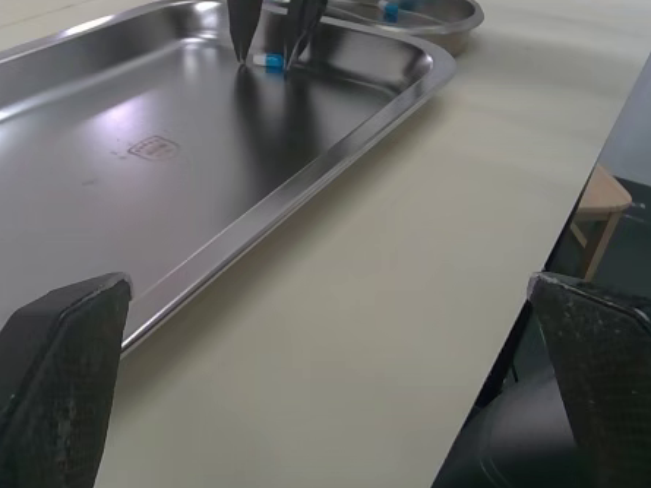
Camera-to-surface at (272, 364) range, in mm?
Answer:
170 millimetres
If I'm looking through this camera, how far away is the surface at (606, 459), in mm?
Answer:
83 millimetres
Compared with the surface at (275, 481), is the surface at (410, 174) closer to the camera?
Answer:
no
From where this photo was taken, how far away is the surface at (378, 186), in mm?
Answer:
249 millimetres
Camera-to-surface at (193, 405) range, in mm?
Answer:
157 millimetres
what is distance of the surface at (318, 5) to the camera
I need it in mm.
Answer:
330 millimetres
